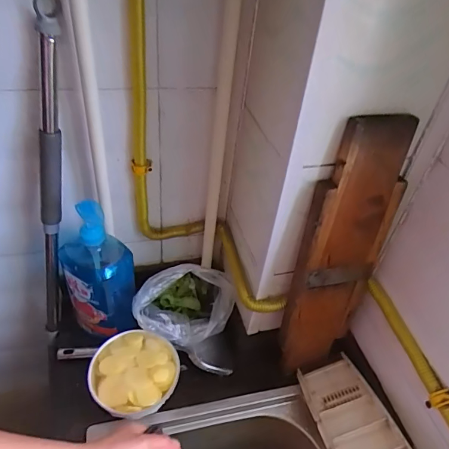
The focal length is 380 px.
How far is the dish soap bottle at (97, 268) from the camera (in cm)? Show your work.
Edges: (80, 202), (116, 335)
Physical size ≈ 21.7 cm
Size in pixels = √((116 − 80)² + (335 − 202)²) = 138 px
Distance from the camera = focal length × physical size / size in pixels = 380 × 21.7 / 138 = 59.8 cm
